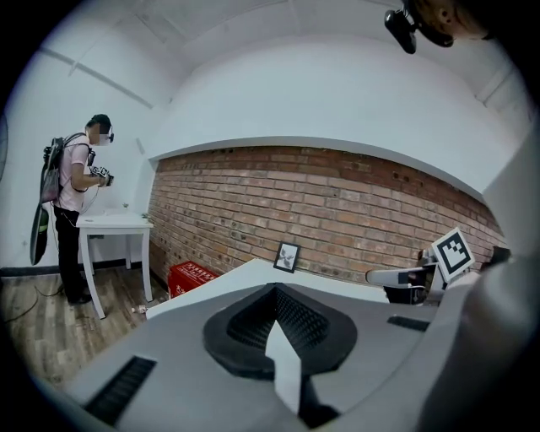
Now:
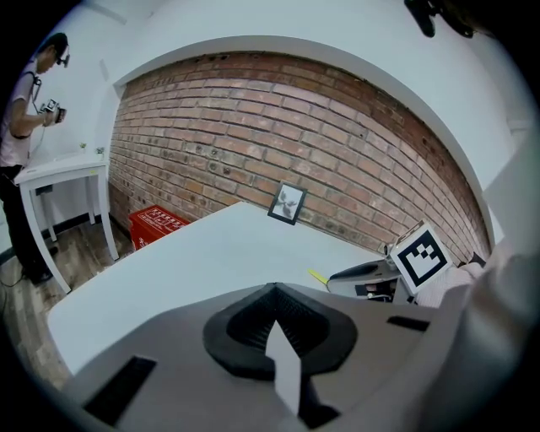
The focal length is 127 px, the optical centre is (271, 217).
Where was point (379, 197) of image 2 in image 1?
[362, 239]
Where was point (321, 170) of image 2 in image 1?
[308, 229]
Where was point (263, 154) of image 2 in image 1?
[267, 224]
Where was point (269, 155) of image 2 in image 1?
[271, 224]
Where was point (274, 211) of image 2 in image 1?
[278, 264]
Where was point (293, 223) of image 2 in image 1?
[292, 271]
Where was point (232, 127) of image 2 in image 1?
[244, 206]
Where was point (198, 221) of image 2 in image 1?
[225, 274]
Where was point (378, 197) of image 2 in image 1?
[361, 239]
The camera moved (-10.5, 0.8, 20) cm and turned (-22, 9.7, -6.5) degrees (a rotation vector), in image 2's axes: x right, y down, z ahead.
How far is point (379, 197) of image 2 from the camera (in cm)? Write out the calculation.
Match in image 1: (362, 239)
Lens distortion: too large to triangulate
Depth ~ 45.0 cm
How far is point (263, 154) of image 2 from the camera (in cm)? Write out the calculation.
Match in image 1: (267, 224)
Lens distortion: small
Without the rotation = (267, 224) rotated by (22, -9.7, 6.5) degrees = (246, 171)
Parallax in x = 246 - 263 = -17 px
Pixels from centre = 246 - 271 = -25 px
Depth = (focal length * move right - pixels from centre * move ahead) / parallax = (127 * (-10.5) - (-25) * 20) / (-17) = (-1333.5 - (-500)) / (-17) = -833.5 / (-17) = 49.0 cm
